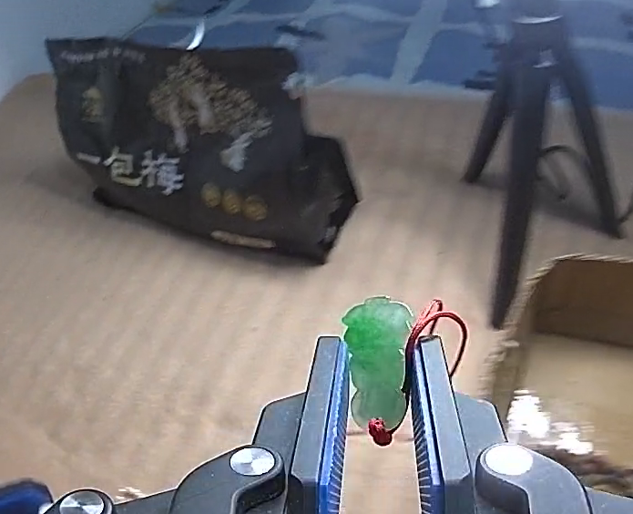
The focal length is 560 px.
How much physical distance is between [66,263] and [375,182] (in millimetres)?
252

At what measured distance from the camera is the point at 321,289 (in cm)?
36.0

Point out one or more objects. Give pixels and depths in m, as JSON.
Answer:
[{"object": "green jade pendant", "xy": [377, 360], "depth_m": 0.121}]

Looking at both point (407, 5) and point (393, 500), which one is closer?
point (393, 500)

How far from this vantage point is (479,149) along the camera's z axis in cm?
37.5

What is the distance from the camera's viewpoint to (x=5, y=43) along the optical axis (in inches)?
23.13

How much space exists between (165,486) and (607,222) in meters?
0.323

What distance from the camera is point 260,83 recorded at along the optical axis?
306 mm

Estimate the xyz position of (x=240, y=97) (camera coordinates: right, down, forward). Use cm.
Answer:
(-4.6, -9.3, 32.0)

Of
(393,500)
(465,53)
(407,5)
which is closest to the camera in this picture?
(393,500)

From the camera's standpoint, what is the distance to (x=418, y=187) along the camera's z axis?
41.0 centimetres

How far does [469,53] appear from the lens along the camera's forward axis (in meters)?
0.557

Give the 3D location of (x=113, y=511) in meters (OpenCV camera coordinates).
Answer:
(-0.030, 0.038, 0.073)

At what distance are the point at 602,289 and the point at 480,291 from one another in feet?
0.285

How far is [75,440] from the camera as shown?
30.8cm

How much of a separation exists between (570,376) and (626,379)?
32 mm

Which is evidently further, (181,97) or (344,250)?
(344,250)

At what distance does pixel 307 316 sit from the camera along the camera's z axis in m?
0.347
